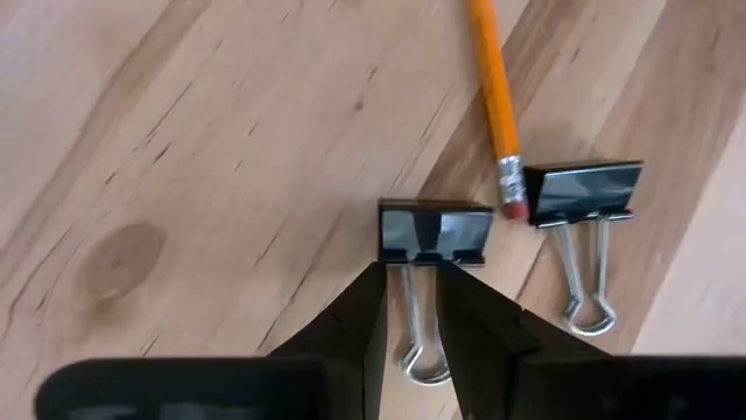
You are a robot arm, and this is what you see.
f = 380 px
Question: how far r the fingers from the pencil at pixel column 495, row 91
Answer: 2.5in.

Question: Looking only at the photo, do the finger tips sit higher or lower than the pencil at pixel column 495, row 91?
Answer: Lower.

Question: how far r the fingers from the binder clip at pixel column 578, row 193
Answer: 2.2in.

